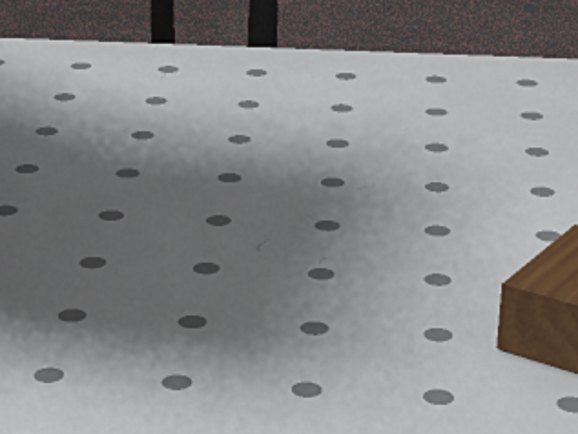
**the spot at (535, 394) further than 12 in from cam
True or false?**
true

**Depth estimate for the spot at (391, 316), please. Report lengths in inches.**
~21.6 in

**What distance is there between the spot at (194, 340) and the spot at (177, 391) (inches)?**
~1.2 in

